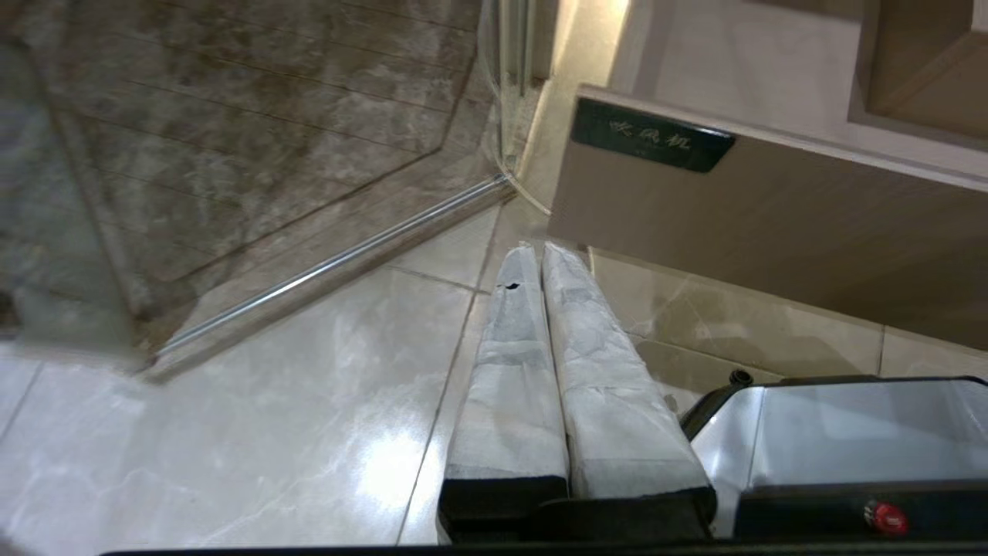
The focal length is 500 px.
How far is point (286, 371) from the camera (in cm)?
73.5
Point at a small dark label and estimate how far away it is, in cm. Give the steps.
Position in the image: (612, 128)
Edge pixels: (575, 118), (723, 155)
Span in pixels = sqrt((723 - 575)**2 + (155 - 118)**2) = 153 px
Actual span ~ 9.6 cm
Depth = focal length * actual span / span in pixels = 500 * 9.6 / 153 = 31.4 cm
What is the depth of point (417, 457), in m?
0.70
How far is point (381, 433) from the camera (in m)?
0.71
